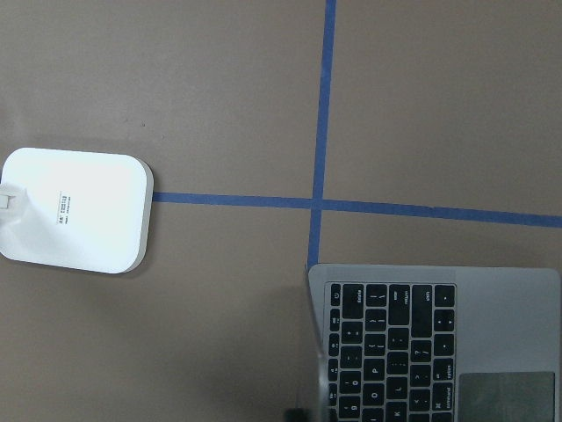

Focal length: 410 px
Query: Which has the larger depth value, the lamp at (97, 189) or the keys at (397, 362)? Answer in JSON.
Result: {"estimate": "lamp"}
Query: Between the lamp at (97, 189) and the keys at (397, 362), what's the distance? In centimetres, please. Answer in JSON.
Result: {"estimate_cm": 33.2}
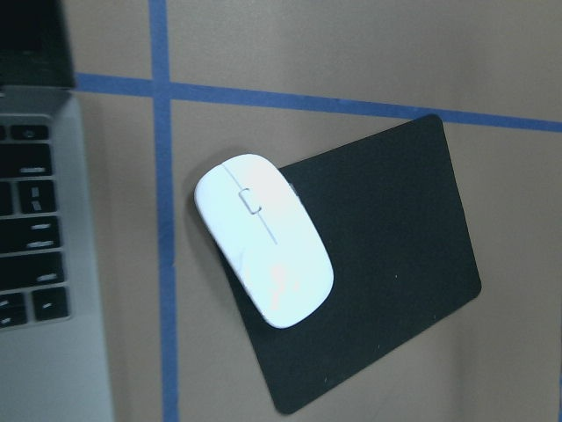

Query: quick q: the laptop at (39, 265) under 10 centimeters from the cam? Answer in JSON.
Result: {"estimate": false}
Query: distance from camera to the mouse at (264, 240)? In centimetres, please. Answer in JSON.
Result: {"estimate_cm": 24.5}
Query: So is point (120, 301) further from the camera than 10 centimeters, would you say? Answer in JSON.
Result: {"estimate": true}
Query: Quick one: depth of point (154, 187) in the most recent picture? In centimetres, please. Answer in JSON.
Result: {"estimate_cm": 24.0}
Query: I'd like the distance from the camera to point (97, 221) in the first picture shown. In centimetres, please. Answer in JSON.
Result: {"estimate_cm": 41.3}
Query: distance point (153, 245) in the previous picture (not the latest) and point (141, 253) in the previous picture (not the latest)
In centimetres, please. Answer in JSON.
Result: {"estimate_cm": 1.3}
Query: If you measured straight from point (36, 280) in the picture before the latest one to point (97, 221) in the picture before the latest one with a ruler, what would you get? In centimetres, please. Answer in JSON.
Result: {"estimate_cm": 10.5}
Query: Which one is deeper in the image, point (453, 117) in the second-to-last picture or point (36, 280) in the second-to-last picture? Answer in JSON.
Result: {"estimate": "point (36, 280) in the second-to-last picture"}
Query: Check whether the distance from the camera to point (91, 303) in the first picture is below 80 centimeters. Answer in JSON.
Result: {"estimate": true}
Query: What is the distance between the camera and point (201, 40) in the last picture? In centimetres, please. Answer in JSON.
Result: {"estimate_cm": 24.7}
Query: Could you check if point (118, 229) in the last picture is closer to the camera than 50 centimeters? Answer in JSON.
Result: {"estimate": true}
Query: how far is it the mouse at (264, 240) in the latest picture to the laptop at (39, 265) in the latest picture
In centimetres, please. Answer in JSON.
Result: {"estimate_cm": 12.0}
